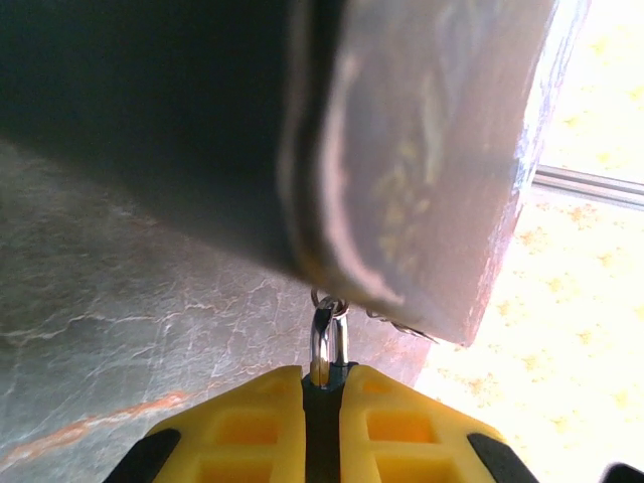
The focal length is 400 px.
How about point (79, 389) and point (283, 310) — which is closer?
point (79, 389)

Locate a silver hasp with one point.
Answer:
(330, 300)

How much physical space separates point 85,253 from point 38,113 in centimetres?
3.0

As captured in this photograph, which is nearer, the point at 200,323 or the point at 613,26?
the point at 200,323

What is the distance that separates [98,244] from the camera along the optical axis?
0.290ft

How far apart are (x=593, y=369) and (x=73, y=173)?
741 mm

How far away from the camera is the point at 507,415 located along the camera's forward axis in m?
0.614

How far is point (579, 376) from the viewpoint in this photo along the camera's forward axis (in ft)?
1.994

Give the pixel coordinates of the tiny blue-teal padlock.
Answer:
[326,341]

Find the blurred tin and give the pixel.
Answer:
(403, 181)

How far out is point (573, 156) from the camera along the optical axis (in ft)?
2.263

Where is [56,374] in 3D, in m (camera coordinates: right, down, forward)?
(-0.059, 0.030, 0.089)

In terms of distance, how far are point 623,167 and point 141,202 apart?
31.67 inches

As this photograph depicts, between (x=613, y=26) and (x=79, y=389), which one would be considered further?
(x=613, y=26)

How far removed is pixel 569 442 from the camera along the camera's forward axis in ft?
1.891

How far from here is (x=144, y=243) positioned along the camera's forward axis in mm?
99

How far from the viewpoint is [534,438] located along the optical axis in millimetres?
591

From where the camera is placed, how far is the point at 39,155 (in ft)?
0.240

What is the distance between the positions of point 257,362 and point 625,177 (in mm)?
776

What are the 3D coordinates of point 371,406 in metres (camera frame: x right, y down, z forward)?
(0.010, 0.030, 0.072)
